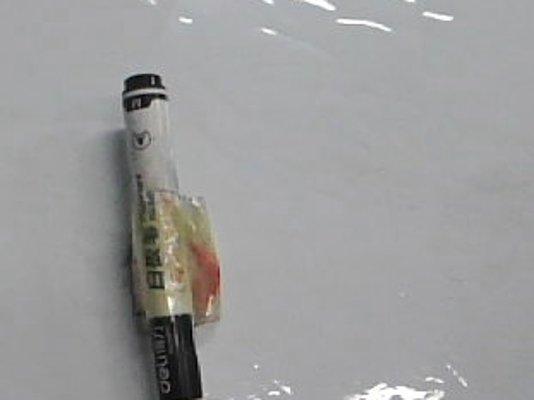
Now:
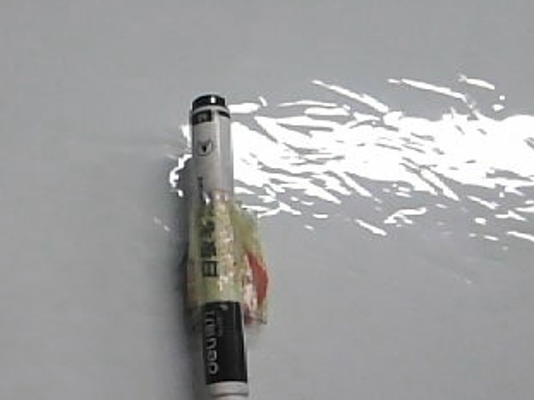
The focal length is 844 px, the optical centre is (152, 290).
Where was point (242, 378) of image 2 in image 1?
[197, 395]
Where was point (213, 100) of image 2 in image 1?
[147, 81]
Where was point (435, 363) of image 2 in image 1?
[395, 343]
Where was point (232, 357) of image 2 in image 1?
[185, 377]
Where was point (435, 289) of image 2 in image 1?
[396, 262]
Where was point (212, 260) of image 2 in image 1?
[157, 270]
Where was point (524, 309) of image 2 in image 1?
[489, 277]
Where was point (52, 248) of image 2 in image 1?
out of view
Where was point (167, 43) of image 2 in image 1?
out of view
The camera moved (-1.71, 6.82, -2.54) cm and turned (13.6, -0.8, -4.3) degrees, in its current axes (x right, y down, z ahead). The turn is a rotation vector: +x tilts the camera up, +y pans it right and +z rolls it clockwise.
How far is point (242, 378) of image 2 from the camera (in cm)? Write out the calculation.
Match in image 1: (197, 395)
Lens distortion: small
Without the rotation = (197, 395) rotated by (-13.6, 0.8, 4.3) degrees = (196, 613)
Disparity in y = 613 − 378 = 235 px
Pixels from centre = 613 − 290 = 323 px
Depth = (focal length × move down − pixels from centre × move ahead) ÷ disparity = (844 × 6.82 − 323 × (-2.54)) ÷ 235 = (5756.08 − (-820.42)) ÷ 235 = 6576.5 ÷ 235 = 28.0 cm
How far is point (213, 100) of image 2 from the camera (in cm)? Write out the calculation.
Match in image 1: (147, 81)
Lens distortion: small
Without the rotation = (147, 81) rotated by (-13.6, 0.8, 4.3) degrees = (167, 286)
Disparity in y = 286 − 100 = 186 px
Pixels from centre = 286 − 290 = -4 px
Depth = (focal length × move down − pixels from centre × move ahead) ÷ disparity = (844 × 6.82 − (-4) × (-2.54)) ÷ 186 = (5756.08 − 10.16) ÷ 186 = 5745.92 ÷ 186 = 30.9 cm
